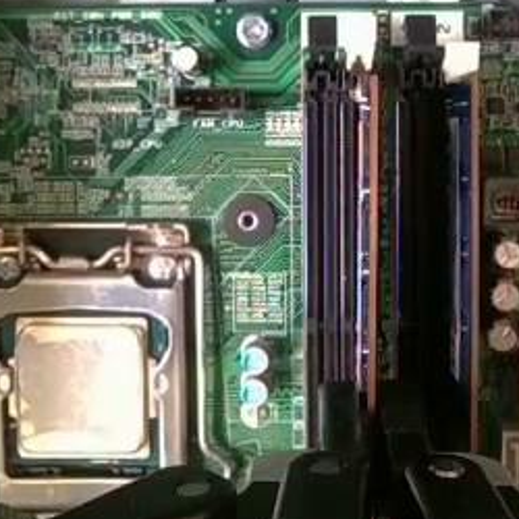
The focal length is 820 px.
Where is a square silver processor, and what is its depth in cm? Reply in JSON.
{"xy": [84, 370], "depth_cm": 18.7}
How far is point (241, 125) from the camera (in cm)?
18.9
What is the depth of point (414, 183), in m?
0.17
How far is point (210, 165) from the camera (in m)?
0.19
